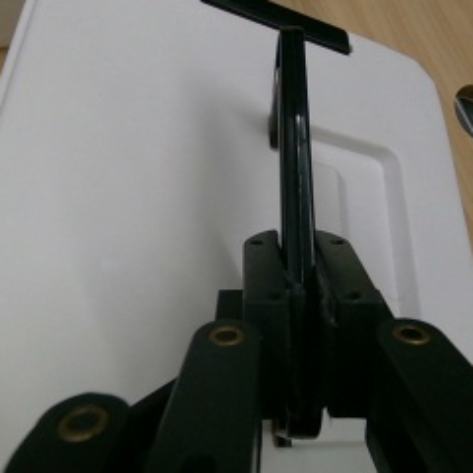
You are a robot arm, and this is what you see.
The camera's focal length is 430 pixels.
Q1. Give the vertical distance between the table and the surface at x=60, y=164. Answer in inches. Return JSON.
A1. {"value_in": 2.2}

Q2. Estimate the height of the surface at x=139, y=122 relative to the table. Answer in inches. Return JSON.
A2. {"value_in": 1.9}

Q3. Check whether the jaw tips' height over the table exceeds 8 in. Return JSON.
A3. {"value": false}

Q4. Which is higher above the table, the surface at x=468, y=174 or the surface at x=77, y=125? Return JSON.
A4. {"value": "surface at x=77, y=125"}

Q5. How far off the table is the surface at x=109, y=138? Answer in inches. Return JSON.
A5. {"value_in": 2.0}

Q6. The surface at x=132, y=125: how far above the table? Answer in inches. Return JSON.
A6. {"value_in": 1.9}

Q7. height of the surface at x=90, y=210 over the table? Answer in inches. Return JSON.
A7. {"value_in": 2.1}

